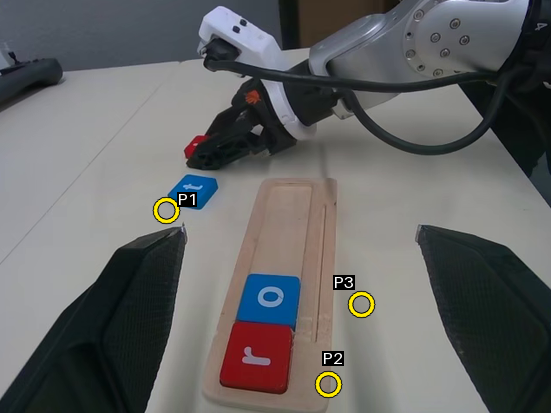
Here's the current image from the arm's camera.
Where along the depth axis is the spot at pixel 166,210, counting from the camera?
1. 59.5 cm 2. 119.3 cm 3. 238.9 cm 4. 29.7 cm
4
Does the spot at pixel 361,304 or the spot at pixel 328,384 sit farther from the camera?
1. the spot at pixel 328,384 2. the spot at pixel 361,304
2
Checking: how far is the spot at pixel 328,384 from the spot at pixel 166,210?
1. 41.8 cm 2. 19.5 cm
2
